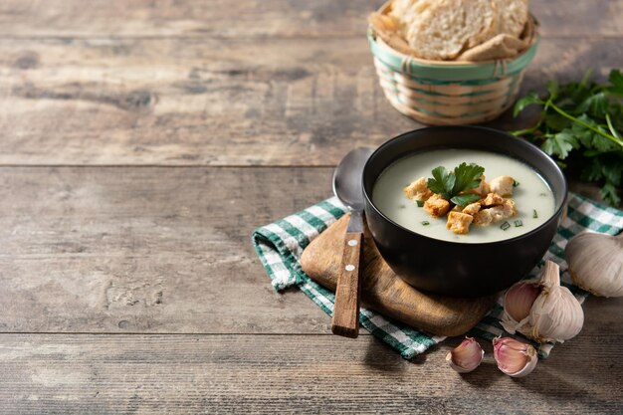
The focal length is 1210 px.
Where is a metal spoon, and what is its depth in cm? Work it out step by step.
Position in the image: (351, 243)
Opposite edges: (345, 336), (353, 149)
Span in pixels = sqrt((353 - 345)^2 + (336 - 149)^2) = 187 px
Actual span: about 14.4 cm
Depth = focal length * actual span / span in pixels = 1210 * 14.4 / 187 = 93.2 cm
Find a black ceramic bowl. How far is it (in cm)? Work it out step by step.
Position in the image: (456, 255)
Opposite edges: (366, 215), (557, 225)
Span in pixels = sqrt((557 - 366)^2 + (225 - 215)^2) = 191 px
Actual span: about 14.2 cm
Depth = focal length * actual span / span in pixels = 1210 * 14.2 / 191 = 90.0 cm
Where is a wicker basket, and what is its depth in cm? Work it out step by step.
Position in the image: (448, 84)
Opposite edges: (380, 80), (518, 90)
Span in pixels = sqrt((518 - 380)^2 + (90 - 80)^2) = 138 px
Actual span: about 12.7 cm
Depth = focal length * actual span / span in pixels = 1210 * 12.7 / 138 = 111.4 cm
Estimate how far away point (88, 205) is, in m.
1.07
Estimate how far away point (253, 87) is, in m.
1.24
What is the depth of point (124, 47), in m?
1.33
